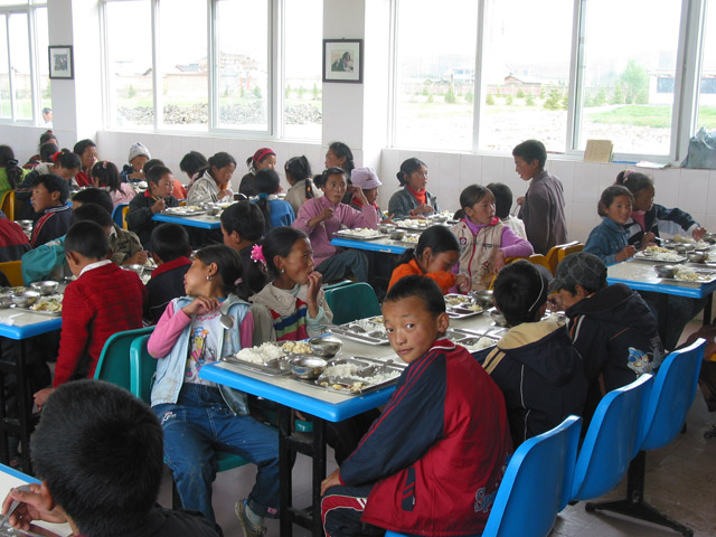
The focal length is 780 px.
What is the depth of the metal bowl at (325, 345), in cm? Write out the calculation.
Endpoints: (308, 345), (342, 345)
Real size ~ 12.8 cm
Apparent size = 342 - 308 = 34 px
Depth = focal length * real size / apparent size = 780 * 12.8 / 34 = 293.6 cm
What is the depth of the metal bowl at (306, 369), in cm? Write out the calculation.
Endpoints: (289, 364), (328, 364)
Real size ~ 13.5 cm
Apparent size = 328 - 289 = 39 px
Depth = focal length * real size / apparent size = 780 * 13.5 / 39 = 270.0 cm
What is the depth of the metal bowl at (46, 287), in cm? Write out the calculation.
Endpoints: (30, 288), (58, 288)
Real size ~ 14.3 cm
Apparent size = 58 - 30 = 28 px
Depth = focal length * real size / apparent size = 780 * 14.3 / 28 = 398.4 cm
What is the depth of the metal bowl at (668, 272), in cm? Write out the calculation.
Endpoints: (654, 268), (679, 269)
Real size ~ 14.7 cm
Apparent size = sqrt((679 - 654)**2 + (269 - 268)**2) = 25 px
Depth = focal length * real size / apparent size = 780 * 14.7 / 25 = 458.6 cm
